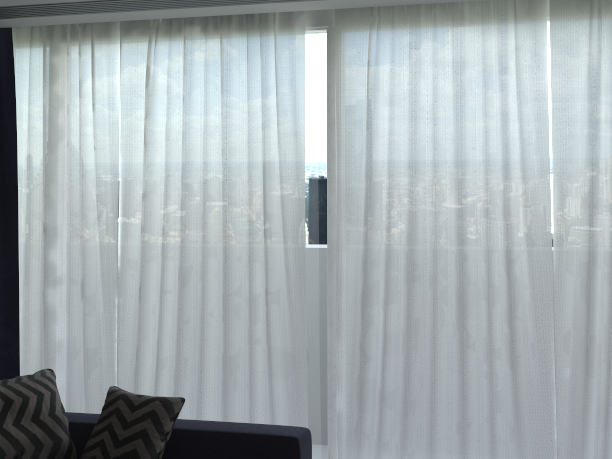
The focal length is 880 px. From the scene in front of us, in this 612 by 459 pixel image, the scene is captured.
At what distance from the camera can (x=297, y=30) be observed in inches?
185

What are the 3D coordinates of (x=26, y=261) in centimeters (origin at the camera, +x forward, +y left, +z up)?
(528, 160, -17)

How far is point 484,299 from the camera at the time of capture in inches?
174

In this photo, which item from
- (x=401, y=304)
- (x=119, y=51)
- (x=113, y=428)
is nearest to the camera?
(x=113, y=428)

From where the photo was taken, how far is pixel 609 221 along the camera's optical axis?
418 cm

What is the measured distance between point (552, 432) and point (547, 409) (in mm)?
112

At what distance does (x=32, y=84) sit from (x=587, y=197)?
3.21m

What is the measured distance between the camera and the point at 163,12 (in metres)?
4.67

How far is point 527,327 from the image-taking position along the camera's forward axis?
14.3 feet

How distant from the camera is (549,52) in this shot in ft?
14.6

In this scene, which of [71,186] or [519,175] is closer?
[519,175]

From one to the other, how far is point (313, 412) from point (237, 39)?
6.79 feet

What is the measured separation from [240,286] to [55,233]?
1.16 m

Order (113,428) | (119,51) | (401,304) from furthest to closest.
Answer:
(119,51)
(401,304)
(113,428)

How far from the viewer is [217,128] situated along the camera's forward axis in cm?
493

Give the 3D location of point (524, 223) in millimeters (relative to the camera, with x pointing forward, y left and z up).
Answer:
(4308, -1079, 27)

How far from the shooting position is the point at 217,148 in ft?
16.2

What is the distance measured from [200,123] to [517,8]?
185 cm

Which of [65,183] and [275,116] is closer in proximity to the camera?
[275,116]

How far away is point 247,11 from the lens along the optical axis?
15.1 ft

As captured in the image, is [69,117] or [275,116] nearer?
[275,116]

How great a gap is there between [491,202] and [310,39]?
135 cm

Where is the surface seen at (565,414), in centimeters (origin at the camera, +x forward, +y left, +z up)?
(431, -127, -90)
